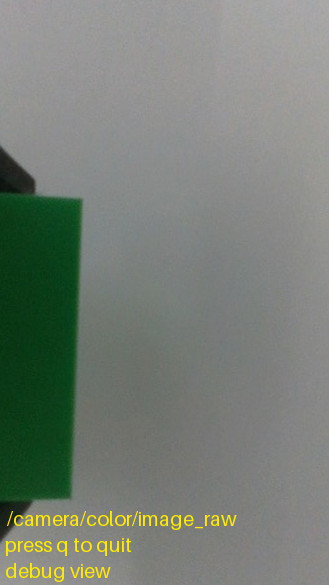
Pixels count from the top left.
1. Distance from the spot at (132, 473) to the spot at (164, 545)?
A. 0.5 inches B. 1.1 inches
B
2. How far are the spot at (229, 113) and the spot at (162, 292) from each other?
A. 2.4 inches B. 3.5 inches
A
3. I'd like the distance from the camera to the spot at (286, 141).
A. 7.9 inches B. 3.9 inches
A
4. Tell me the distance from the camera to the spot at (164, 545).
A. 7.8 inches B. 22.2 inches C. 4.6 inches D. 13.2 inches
A
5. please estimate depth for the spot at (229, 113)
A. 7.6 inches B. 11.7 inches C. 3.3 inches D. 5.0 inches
A
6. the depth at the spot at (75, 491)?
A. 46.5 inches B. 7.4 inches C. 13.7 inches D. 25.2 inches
B
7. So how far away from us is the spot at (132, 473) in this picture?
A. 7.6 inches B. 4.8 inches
A
